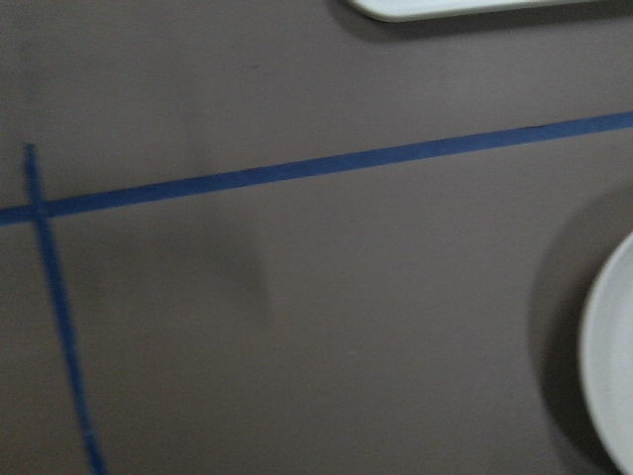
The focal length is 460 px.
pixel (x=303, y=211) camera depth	31 cm
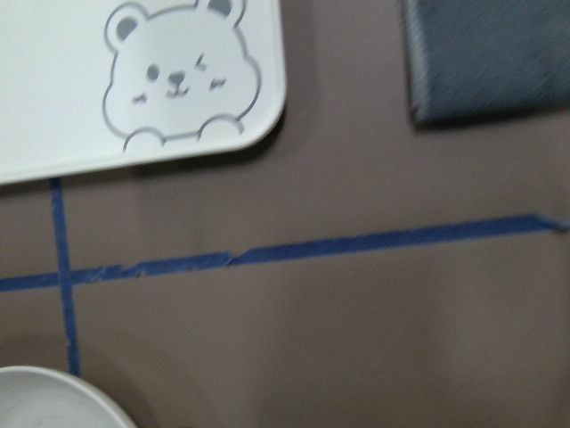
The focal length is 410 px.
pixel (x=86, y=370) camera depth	28 cm
